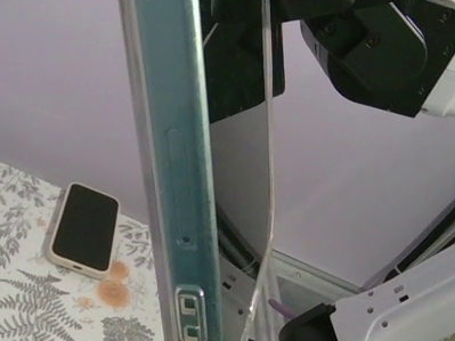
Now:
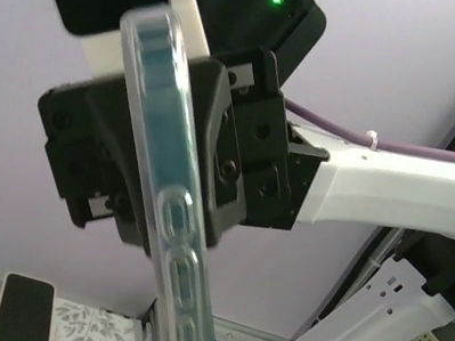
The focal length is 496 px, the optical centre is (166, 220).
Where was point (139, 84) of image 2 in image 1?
moved
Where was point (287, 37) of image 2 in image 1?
moved
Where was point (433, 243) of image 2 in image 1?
out of view
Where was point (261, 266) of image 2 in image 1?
[342, 204]
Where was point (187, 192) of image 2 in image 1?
moved
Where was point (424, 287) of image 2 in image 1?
out of view
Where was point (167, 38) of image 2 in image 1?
moved
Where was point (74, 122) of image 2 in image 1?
moved
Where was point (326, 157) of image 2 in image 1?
moved
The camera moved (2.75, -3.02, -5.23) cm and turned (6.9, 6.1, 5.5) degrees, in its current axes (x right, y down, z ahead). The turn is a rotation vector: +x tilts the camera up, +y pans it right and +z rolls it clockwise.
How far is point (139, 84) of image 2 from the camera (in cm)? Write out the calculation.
Same point in image 1: it moved, so can't triangulate
Estimated depth: about 9.6 cm
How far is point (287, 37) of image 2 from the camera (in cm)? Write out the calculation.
Same point in image 1: it moved, so can't triangulate
Estimated depth: about 27.1 cm
